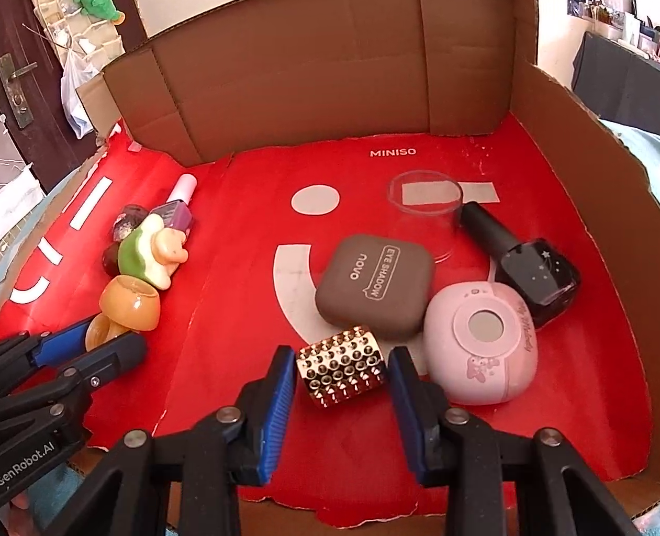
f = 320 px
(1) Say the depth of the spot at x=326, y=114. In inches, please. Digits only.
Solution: 9.3
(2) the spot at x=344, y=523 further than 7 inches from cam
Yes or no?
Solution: no
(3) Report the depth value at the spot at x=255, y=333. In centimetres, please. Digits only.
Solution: 15.1
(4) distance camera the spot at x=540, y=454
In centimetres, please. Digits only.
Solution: 5.5
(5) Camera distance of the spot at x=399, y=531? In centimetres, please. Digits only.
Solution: 7.1
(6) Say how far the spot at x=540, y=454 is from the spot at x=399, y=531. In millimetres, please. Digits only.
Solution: 49
